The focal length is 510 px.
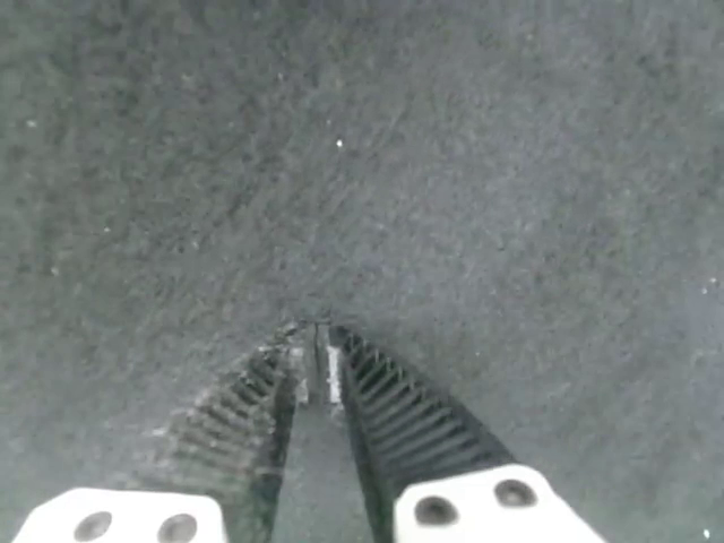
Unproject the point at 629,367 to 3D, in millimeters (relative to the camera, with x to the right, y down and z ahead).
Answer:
(73, 27, 138)

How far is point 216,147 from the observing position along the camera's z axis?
0.11 meters

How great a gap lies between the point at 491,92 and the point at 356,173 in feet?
0.12

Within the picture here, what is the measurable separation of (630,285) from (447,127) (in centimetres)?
6.3

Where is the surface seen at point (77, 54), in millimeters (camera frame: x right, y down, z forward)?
(-55, -42, 102)

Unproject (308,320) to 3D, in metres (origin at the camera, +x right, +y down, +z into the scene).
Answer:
(-0.012, 0.014, 0.126)

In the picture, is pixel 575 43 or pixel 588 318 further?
pixel 588 318

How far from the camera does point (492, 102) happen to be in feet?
0.38

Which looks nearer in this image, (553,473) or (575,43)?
(575,43)

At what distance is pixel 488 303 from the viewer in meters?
0.13

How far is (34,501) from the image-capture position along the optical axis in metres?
0.13

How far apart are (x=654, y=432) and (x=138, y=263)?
0.14 m

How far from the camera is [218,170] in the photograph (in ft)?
0.37

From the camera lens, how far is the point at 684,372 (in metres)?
0.14

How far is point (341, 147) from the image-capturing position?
11.6 centimetres

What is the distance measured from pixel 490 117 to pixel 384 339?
5.9 centimetres

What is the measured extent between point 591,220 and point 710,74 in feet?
0.14

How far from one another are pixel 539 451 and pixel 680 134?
8.9cm

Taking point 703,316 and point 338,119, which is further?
point 703,316

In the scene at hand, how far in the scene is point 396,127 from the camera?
0.12 m

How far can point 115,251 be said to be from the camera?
0.378 ft
